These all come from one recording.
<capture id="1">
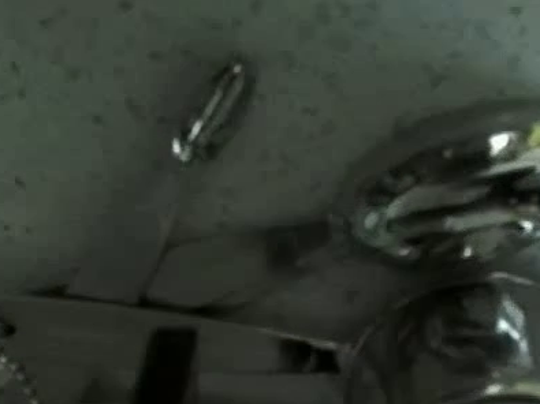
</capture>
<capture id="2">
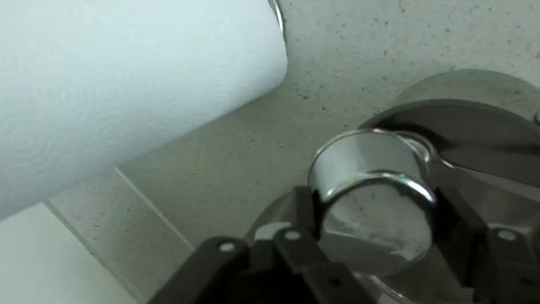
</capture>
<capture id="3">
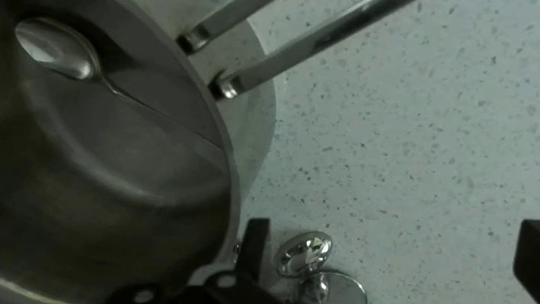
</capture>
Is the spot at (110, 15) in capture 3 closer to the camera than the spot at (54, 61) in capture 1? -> no
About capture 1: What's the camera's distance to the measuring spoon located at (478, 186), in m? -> about 0.175 meters
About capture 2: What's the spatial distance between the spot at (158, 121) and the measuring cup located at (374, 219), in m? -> about 0.177 meters
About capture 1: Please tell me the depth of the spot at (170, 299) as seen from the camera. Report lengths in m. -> about 0.200 meters
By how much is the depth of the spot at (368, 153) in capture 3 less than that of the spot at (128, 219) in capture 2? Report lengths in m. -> 0.329 meters
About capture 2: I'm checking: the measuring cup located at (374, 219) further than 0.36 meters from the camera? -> no
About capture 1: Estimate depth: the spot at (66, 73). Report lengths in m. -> about 0.189 meters
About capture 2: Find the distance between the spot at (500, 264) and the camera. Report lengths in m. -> about 0.099 meters
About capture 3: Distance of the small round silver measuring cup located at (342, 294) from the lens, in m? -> about 0.302 meters
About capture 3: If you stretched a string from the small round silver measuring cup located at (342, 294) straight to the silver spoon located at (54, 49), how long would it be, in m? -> about 0.232 meters
